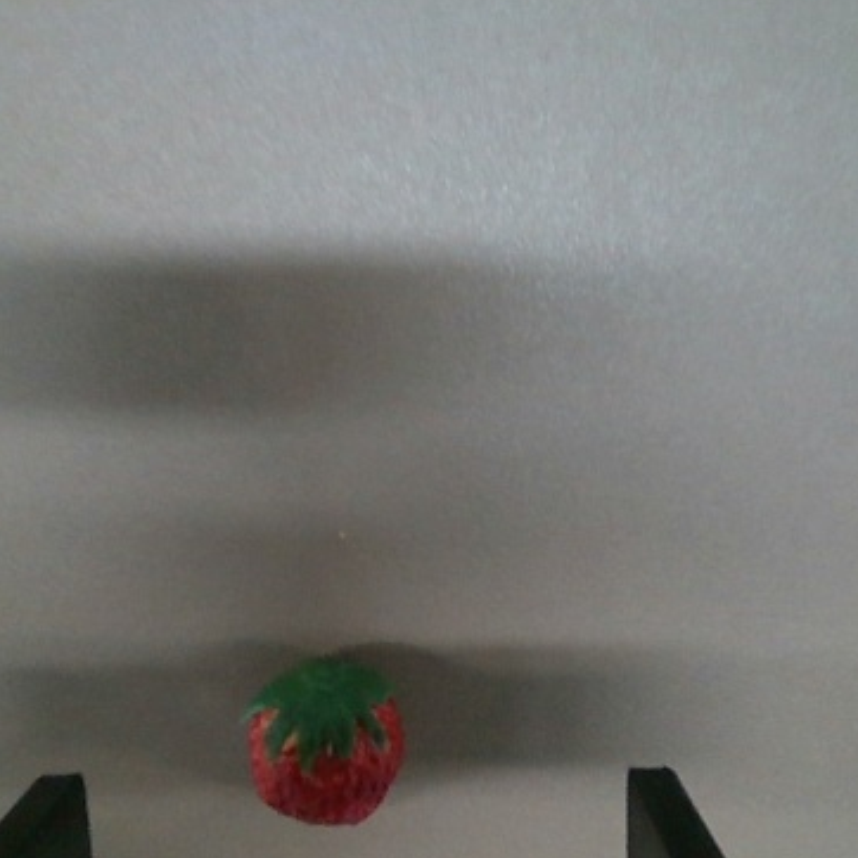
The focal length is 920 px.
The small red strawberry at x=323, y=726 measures 31 millimetres across.
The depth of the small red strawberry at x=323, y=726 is 179 millimetres.
